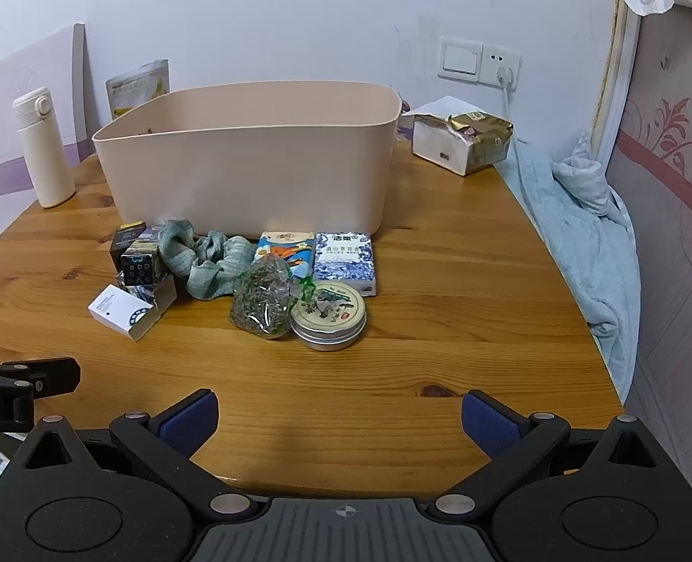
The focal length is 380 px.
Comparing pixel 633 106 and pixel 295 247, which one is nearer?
pixel 295 247

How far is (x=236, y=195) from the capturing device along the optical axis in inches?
12.35

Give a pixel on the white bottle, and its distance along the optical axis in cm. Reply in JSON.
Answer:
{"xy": [45, 147], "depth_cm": 39.0}

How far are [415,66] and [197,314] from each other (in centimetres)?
66.4

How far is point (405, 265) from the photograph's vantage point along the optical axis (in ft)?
1.10

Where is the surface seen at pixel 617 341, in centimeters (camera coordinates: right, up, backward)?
(39.7, -8.1, -45.3)

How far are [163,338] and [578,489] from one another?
0.28m

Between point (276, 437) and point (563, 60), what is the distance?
0.88 metres

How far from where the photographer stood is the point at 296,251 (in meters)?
0.31

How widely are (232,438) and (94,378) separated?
0.12 metres

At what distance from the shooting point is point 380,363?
0.829 feet

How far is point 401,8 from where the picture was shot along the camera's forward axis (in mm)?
605

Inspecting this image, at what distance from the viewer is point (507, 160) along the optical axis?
0.62m

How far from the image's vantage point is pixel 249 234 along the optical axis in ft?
1.13

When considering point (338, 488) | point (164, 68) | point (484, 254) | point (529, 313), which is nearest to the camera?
point (338, 488)

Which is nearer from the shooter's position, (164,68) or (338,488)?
(338,488)

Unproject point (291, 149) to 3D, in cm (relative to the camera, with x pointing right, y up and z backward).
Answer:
(-4.2, 10.2, -28.2)

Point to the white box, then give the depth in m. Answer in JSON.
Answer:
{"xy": [127, 311], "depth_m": 0.262}

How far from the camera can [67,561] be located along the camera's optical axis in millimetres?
32

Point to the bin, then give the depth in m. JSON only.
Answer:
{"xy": [247, 160], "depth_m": 0.289}
